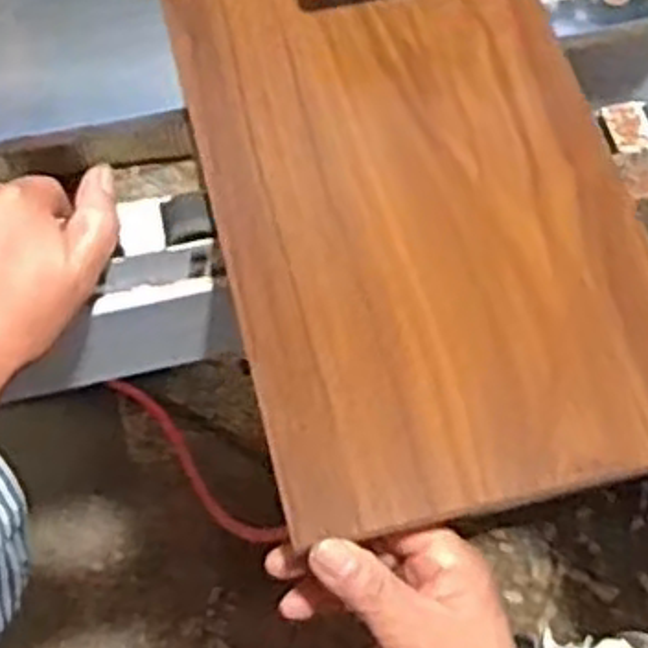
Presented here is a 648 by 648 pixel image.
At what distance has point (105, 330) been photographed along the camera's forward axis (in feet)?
1.84

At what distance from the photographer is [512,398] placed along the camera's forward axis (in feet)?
1.48

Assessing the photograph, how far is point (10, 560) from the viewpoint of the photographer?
0.46 metres

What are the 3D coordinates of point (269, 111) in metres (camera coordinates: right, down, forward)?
(-0.026, -0.104, 0.540)

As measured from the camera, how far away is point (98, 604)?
138.4 cm

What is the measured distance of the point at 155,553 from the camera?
138.3cm

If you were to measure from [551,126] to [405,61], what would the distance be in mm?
83

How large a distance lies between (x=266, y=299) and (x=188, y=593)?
0.95 m

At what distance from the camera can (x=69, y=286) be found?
49.6 cm

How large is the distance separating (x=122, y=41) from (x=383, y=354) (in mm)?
272

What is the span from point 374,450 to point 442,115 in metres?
0.19

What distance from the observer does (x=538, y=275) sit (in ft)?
1.58

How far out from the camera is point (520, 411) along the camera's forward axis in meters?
0.45

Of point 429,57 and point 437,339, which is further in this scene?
point 429,57

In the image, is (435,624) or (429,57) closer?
(435,624)

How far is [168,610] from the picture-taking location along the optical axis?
135.0 cm

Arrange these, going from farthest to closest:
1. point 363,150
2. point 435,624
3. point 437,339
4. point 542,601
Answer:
point 542,601 > point 363,150 > point 437,339 > point 435,624

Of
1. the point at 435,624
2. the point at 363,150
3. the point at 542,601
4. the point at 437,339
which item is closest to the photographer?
the point at 435,624

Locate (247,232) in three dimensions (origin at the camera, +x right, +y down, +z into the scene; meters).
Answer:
(-0.035, -0.041, 0.499)

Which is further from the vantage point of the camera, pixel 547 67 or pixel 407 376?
pixel 547 67

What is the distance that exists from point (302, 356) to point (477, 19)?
0.22m

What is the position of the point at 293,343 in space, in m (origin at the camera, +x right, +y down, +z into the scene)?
(-0.013, 0.009, 0.466)

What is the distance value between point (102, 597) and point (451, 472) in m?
1.05
